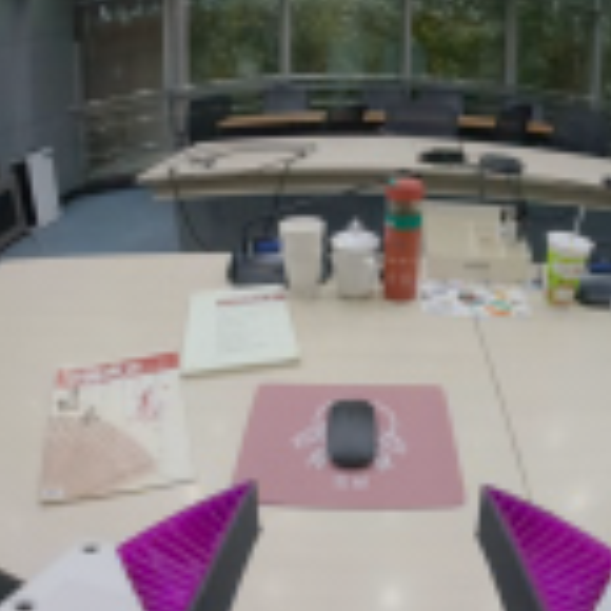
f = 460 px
How far is it from the point at (539,155) over to the point at (534,155) in m? Tell me briefly.

They're about 0.077 m apart.

The point at (539,155) nearer to the lens than the point at (545,434)? Yes or no?

No.

Camera distance of the point at (329,297) in m? Tell me briefly.

Looks like 0.871 m.

Estimate the true distance between the point at (329,297) and the point at (439,503). Answer in m. Tell me briefly.

Around 0.490 m, point to point.

